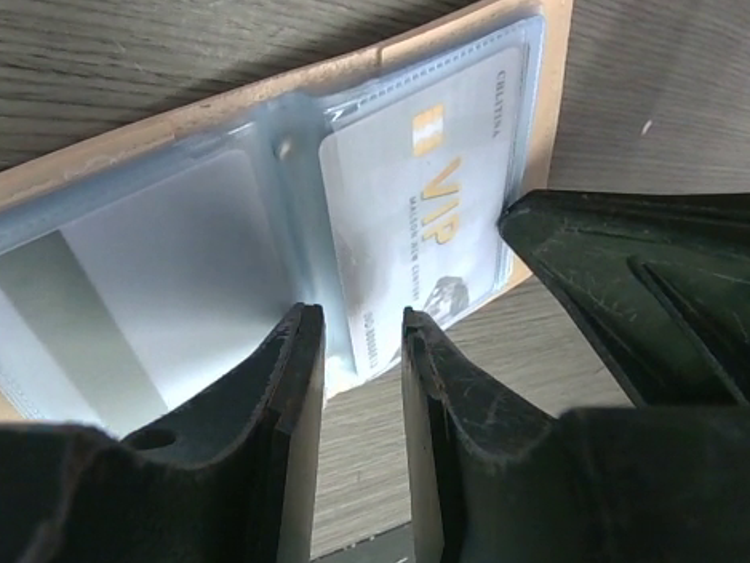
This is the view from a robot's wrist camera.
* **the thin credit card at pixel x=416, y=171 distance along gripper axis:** 0.024 m.
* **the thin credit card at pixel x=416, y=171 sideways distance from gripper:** Right by 0.013 m.
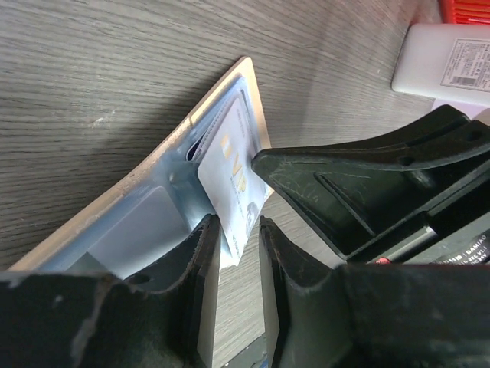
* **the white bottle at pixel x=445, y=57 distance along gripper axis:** 0.222 m.
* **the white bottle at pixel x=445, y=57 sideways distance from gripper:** Right by 0.217 m.
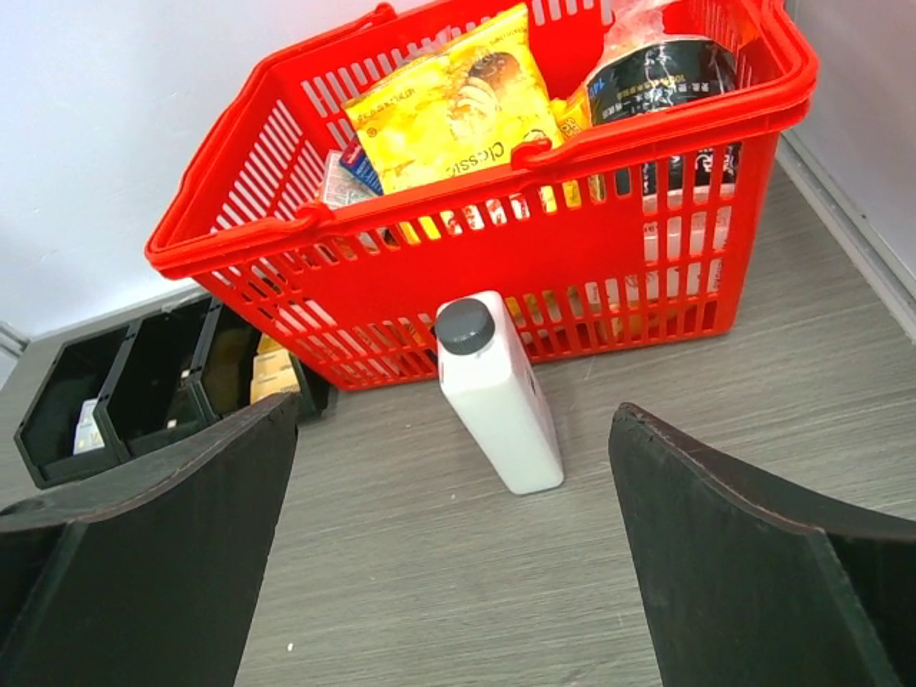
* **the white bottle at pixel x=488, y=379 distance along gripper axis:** 0.114 m.
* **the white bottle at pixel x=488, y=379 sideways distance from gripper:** Right by 0.019 m.
